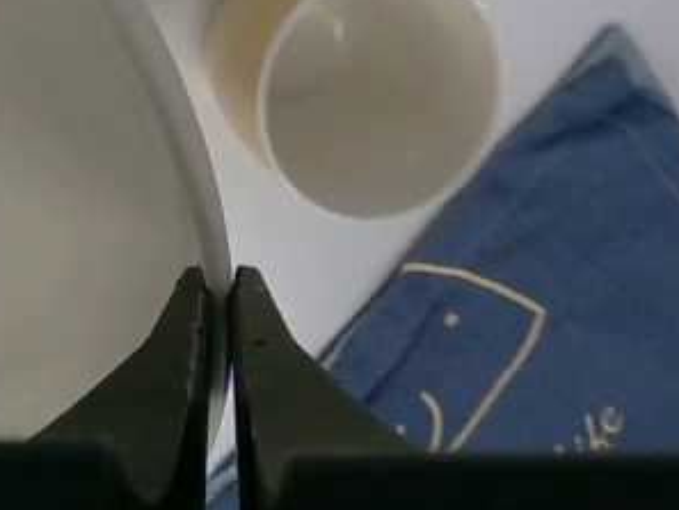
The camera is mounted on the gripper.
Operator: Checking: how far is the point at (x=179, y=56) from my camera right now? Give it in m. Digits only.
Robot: 0.335
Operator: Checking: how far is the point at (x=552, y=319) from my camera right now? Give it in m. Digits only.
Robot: 0.446
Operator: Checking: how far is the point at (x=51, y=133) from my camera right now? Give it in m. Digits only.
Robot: 0.150
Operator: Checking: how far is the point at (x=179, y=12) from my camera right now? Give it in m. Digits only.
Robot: 0.328
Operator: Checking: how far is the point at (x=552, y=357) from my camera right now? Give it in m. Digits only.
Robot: 0.456
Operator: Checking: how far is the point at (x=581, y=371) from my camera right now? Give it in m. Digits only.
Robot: 0.466
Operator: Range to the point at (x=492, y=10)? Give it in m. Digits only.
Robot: 0.379
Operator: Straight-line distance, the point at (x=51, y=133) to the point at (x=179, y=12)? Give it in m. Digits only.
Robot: 0.191
